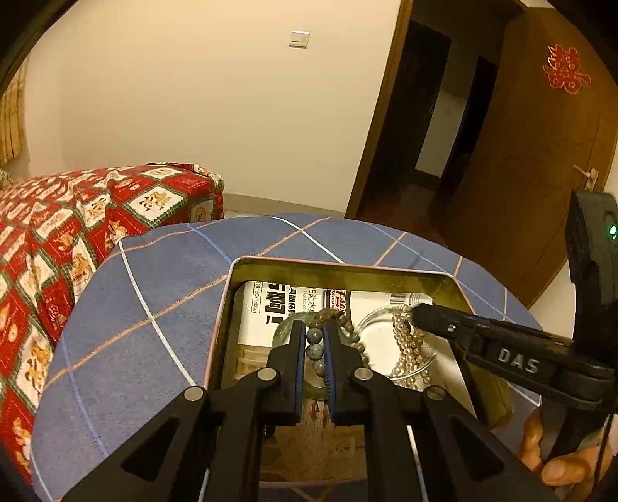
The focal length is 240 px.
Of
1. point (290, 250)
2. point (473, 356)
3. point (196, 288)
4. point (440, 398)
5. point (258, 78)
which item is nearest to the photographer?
point (440, 398)

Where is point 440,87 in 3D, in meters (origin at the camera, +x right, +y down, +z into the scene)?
(1.548, -2.134, 1.921)

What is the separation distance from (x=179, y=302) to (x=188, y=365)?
57mm

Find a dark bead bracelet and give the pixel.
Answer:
(314,350)

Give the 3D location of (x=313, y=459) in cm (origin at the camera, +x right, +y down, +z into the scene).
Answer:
(0.1, 12.0, 11.2)

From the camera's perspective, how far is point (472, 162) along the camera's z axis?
127.5 cm

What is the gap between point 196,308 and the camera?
177 millimetres

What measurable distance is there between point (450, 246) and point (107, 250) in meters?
1.829

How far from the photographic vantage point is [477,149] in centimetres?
119.6

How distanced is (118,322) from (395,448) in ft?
0.662

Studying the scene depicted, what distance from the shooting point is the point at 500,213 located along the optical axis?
3.320 feet

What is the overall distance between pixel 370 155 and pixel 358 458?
1.314 m

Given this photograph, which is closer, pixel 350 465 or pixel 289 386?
pixel 289 386

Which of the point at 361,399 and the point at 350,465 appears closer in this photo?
the point at 361,399

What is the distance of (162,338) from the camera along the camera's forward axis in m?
0.149

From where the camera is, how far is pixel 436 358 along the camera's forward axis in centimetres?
17.8

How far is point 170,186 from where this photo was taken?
33.9 cm

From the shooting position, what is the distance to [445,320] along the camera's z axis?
13.7 centimetres

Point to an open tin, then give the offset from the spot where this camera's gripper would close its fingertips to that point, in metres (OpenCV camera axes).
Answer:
[347,270], offset (0.030, -0.031, 0.059)
